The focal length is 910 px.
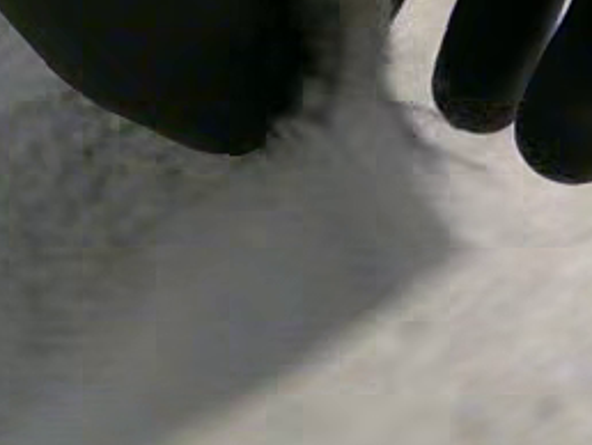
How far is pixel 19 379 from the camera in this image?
1.685 feet

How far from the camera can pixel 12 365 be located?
51.4 centimetres

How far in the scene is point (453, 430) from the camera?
562 millimetres

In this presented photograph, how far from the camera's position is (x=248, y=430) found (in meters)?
0.534

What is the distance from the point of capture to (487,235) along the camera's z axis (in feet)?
1.938

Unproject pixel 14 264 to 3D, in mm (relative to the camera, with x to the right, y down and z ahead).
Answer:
(-150, 23, 521)

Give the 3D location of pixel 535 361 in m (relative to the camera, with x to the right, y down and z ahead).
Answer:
(0.158, 0.092, 0.582)

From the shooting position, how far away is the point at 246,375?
0.540 metres

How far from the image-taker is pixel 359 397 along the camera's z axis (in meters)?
0.552

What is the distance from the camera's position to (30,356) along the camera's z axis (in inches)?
20.31

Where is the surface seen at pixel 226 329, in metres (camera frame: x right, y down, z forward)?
(-0.039, 0.062, 0.542)

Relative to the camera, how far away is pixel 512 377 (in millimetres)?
577
